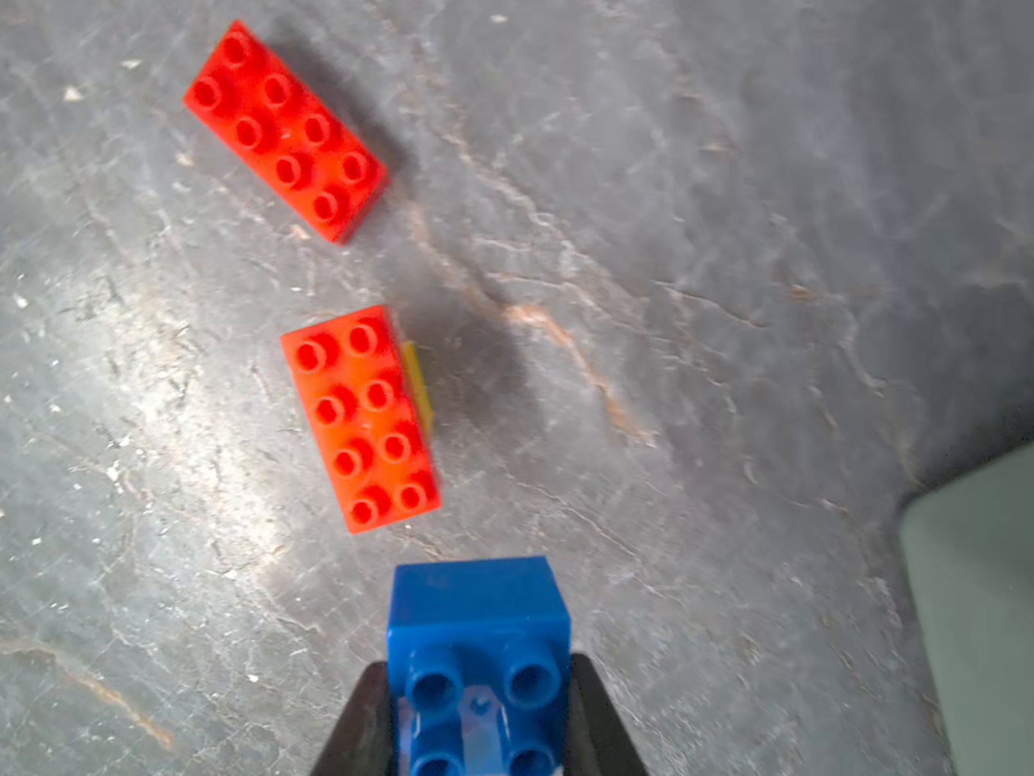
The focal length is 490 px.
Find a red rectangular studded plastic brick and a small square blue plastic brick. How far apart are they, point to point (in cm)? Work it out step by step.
Red rectangular studded plastic brick: pixel (362, 419), depth ≈ 15.5 cm
Small square blue plastic brick: pixel (478, 610), depth ≈ 8.7 cm
Offset across the image ≈ 4.8 cm
Depth offset = 15.5 − 8.7 = 6.8 cm
Total distance = √(offset across the image² + depth offset²) = √(4.8² + 6.8²) = 8.3 cm
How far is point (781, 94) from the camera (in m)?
0.19
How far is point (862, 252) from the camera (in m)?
0.21
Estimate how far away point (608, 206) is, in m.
0.20
